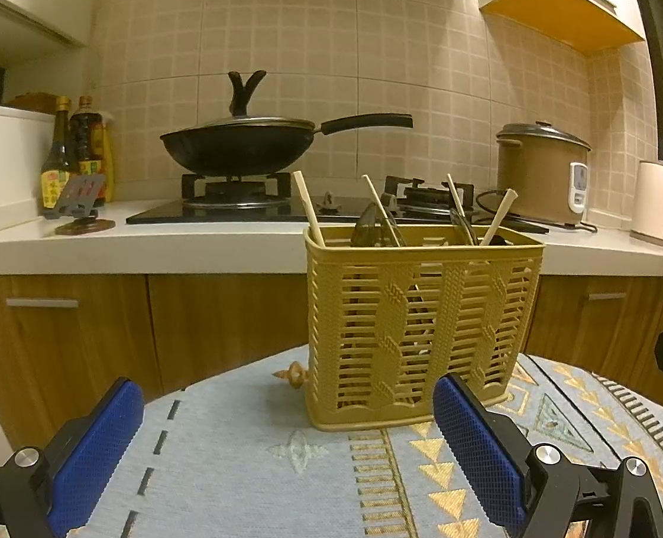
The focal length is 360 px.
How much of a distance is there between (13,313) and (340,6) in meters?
1.102

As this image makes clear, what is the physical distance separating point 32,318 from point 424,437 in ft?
1.766

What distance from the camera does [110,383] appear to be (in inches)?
17.92

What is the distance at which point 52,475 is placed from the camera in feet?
0.172

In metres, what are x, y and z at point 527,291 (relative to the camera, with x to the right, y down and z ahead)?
(0.157, 0.016, 0.260)

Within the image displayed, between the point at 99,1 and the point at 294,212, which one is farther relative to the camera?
the point at 99,1

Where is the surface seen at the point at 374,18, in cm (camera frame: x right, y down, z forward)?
(14.9, -74.6, 89.5)

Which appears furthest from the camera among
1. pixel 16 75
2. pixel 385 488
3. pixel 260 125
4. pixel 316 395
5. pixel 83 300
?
pixel 16 75

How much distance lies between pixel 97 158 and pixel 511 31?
53.28 inches

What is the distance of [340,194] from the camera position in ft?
3.345

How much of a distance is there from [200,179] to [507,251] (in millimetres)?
641

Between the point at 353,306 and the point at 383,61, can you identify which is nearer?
the point at 353,306

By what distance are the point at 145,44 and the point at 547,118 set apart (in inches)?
52.38

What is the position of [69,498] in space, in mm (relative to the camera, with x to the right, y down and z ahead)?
(-56, 51, 53)

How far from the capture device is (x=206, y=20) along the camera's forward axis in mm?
820

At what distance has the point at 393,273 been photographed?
0.748 feet

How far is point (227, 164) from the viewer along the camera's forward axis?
0.619 m

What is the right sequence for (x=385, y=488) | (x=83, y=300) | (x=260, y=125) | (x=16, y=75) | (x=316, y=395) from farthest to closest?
(x=16, y=75) > (x=260, y=125) > (x=83, y=300) > (x=316, y=395) > (x=385, y=488)

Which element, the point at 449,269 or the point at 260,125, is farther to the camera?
the point at 260,125

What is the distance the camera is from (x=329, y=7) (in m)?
0.868

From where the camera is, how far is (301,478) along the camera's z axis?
21.4cm

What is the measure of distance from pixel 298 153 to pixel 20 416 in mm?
744

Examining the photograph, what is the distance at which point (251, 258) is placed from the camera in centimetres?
42.6
